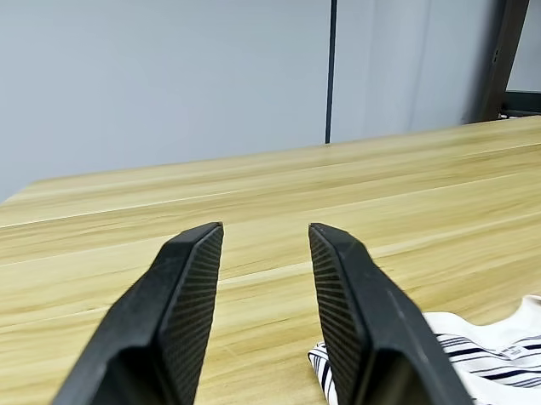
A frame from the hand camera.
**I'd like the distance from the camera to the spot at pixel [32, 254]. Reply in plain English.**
In camera coordinates, the spot at pixel [32, 254] has a depth of 36.6 centimetres.

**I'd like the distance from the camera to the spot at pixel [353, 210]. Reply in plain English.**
In camera coordinates, the spot at pixel [353, 210] has a depth of 43.0 centimetres.

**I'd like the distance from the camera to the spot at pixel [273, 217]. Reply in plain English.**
In camera coordinates, the spot at pixel [273, 217] has a depth of 42.6 centimetres.

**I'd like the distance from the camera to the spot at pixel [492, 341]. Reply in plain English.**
In camera coordinates, the spot at pixel [492, 341] has a depth of 20.6 centimetres.

